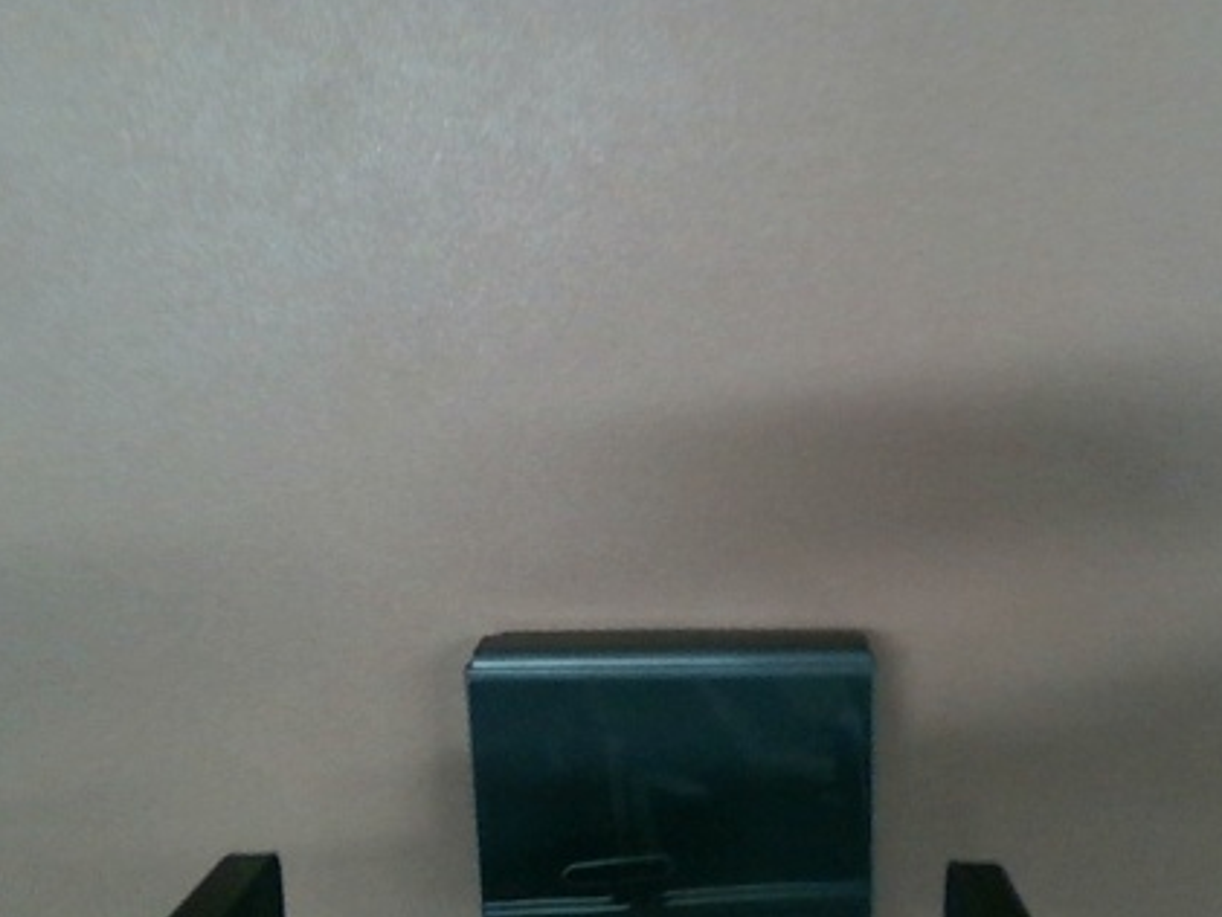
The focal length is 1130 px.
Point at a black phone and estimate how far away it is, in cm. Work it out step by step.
Location: (669, 854)
Opposite edges: (477, 856), (872, 856)
Size in pixels = 872 - 477 = 395 px
Real size ≈ 6.9 cm
Depth = focal length × real size / size in pixels = 1130 × 6.9 / 395 = 19.7 cm
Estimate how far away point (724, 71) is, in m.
0.19
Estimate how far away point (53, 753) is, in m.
0.21
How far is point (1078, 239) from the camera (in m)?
0.19
